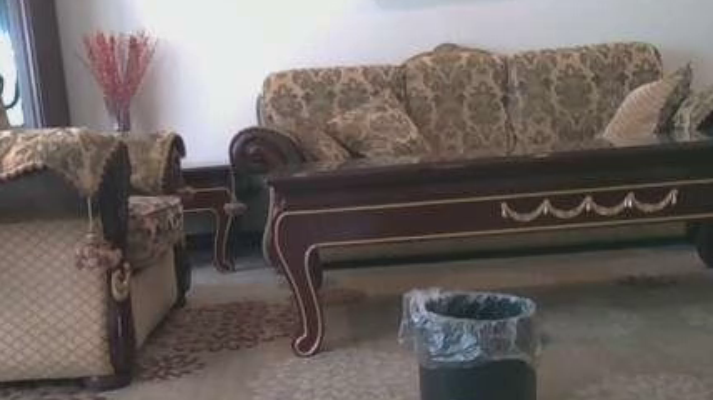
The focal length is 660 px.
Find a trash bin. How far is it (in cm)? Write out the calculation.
Position in the image: (475, 344)
Edges: (420, 371), (535, 376)
Apparent size = √((535 - 420)² + (376 - 371)²) = 115 px
Actual size ≈ 20.1 cm
Distance = focal length × actual size / apparent size = 660 × 20.1 / 115 = 115.4 cm
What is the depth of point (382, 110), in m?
3.28
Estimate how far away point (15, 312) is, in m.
1.64
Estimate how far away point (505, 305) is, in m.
1.31
